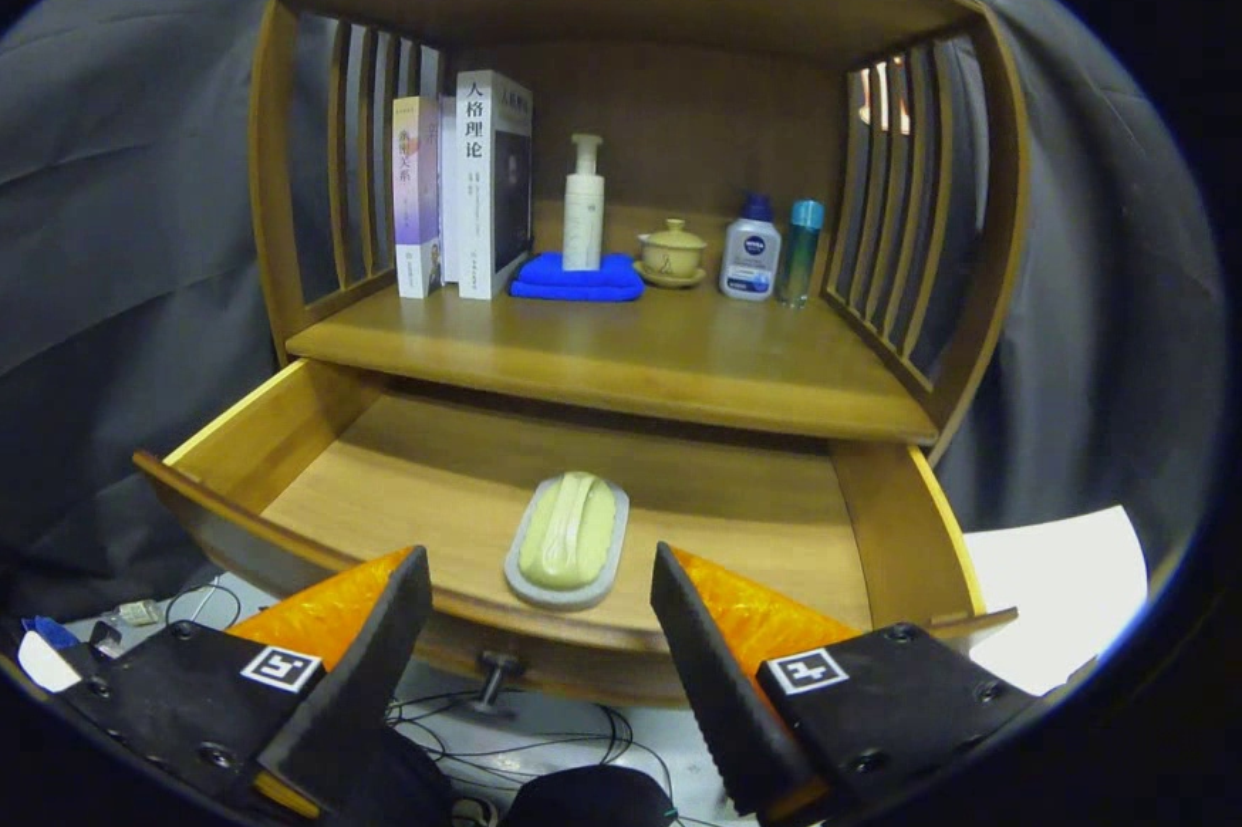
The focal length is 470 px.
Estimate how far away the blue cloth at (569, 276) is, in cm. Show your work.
Physical size ≈ 12.6 cm
Opposite edges: (516, 275), (640, 278)
Size in pixels = √((640 − 516)² + (278 − 275)²) = 124 px
Distance from the camera = focal length × physical size / size in pixels = 470 × 12.6 / 124 = 47.8 cm
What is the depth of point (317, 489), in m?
0.351
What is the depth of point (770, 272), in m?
0.471
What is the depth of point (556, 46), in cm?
45.8
